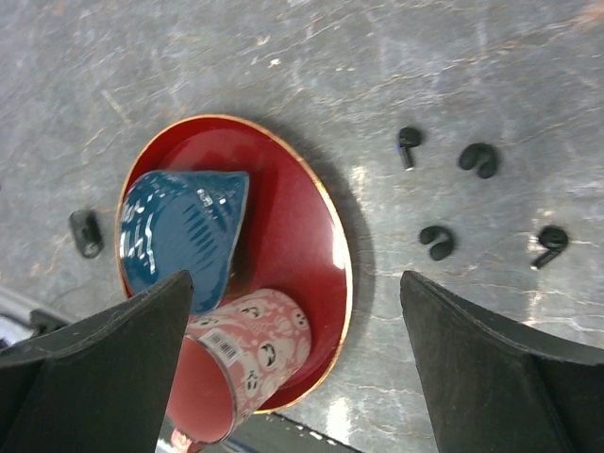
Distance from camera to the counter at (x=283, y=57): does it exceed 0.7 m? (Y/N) N
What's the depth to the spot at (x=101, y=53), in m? Depth: 0.446 m.
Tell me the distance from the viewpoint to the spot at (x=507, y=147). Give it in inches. The depth is 10.0 in.
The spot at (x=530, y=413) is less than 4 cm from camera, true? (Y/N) N
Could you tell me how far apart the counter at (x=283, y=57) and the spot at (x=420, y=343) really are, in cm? Around 28.4 cm.
